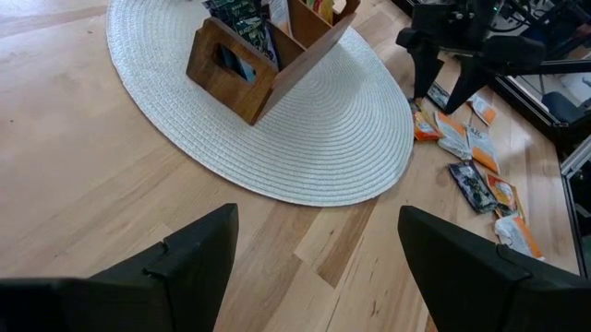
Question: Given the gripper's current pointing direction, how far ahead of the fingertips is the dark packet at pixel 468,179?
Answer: 11.1 inches.

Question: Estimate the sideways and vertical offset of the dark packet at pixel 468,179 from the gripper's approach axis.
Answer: Right: 8.8 inches and down: 3.8 inches.

